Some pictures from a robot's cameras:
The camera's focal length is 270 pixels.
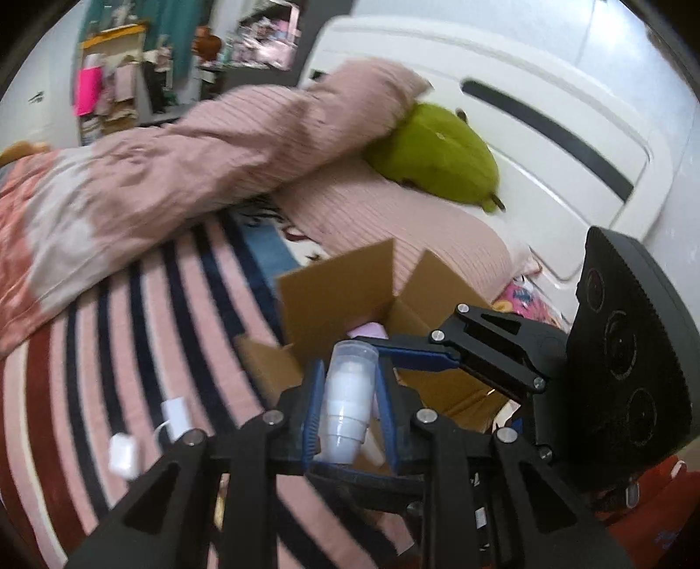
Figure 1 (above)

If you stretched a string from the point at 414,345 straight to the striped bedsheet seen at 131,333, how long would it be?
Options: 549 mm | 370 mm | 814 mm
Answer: 370 mm
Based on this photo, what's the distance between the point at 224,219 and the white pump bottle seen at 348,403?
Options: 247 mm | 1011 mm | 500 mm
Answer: 500 mm
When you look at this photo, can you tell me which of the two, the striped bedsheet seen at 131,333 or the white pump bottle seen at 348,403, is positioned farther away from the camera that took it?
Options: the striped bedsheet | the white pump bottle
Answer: the striped bedsheet
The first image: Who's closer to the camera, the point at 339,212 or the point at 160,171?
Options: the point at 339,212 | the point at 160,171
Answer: the point at 160,171
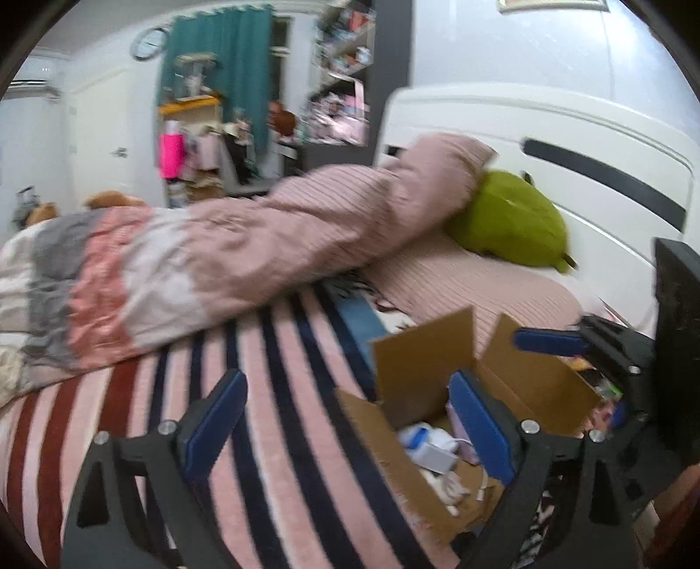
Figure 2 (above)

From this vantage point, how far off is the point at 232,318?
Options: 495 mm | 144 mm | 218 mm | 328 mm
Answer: 495 mm
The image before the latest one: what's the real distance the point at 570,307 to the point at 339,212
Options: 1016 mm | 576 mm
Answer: 576 mm
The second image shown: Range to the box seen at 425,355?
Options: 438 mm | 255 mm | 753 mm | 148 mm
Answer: 255 mm
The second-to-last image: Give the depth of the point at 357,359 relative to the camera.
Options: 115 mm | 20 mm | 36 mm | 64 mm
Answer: 115 mm
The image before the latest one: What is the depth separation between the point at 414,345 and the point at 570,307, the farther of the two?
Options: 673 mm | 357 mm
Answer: 357 mm
